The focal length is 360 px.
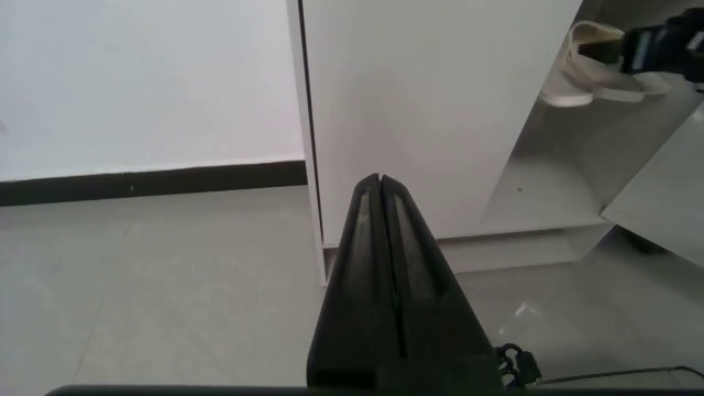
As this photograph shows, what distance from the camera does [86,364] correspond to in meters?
0.57

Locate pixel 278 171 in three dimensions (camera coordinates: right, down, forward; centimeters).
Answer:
(-14.6, -6.1, 74.2)

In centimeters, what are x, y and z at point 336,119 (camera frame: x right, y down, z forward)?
(-1.4, -8.2, 36.1)

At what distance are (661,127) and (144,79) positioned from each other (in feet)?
2.49

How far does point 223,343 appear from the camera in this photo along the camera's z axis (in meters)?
0.59

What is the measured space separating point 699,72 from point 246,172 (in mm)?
669

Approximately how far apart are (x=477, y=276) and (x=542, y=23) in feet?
1.54

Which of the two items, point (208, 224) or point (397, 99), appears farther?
point (208, 224)

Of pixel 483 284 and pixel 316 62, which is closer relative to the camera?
pixel 316 62

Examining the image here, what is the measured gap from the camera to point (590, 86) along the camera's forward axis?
422mm

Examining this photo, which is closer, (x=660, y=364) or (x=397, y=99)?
(x=397, y=99)

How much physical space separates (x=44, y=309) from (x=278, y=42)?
23.83 inches

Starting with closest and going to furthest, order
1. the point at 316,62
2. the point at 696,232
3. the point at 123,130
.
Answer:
the point at 316,62
the point at 696,232
the point at 123,130

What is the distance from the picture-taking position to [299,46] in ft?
0.98

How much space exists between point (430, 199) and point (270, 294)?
13.32 inches

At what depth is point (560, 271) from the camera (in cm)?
68.1

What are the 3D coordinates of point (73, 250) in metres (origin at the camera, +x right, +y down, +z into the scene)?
(-0.526, 0.095, 0.680)

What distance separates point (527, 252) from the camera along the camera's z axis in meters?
0.68

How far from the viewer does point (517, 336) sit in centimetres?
60.6

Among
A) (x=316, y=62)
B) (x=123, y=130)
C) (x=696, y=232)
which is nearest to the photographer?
(x=316, y=62)

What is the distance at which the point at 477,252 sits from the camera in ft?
2.22

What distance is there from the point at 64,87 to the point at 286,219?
0.43 metres

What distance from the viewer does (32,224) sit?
2.329ft
